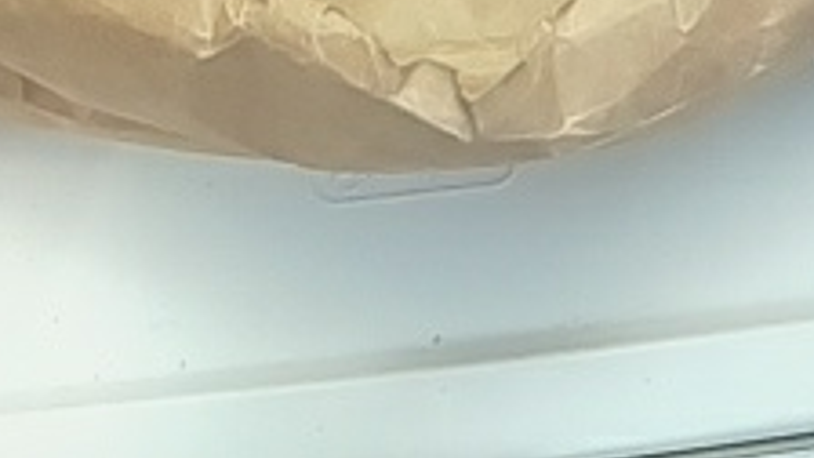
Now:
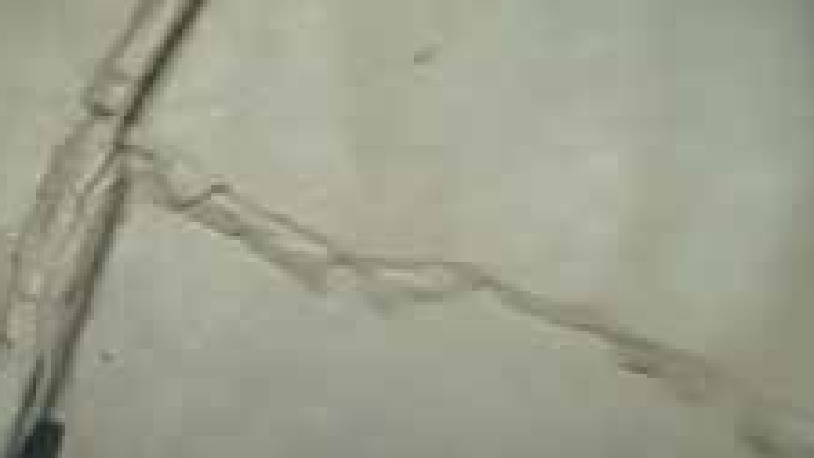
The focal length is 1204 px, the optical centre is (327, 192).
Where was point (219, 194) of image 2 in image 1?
out of view
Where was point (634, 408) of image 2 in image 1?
out of view
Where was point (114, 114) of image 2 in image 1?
out of view
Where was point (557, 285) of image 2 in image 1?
out of view
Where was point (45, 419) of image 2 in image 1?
out of view
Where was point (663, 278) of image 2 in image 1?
out of view
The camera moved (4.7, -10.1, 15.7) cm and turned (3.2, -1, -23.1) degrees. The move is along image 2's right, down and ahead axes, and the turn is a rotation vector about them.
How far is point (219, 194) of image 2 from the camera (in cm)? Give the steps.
Same point in image 1: out of view, so can't triangulate
Depth by eye ~ 13.4 cm
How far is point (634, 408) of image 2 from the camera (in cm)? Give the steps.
Same point in image 1: out of view, so can't triangulate
Depth by eye ~ 13.2 cm
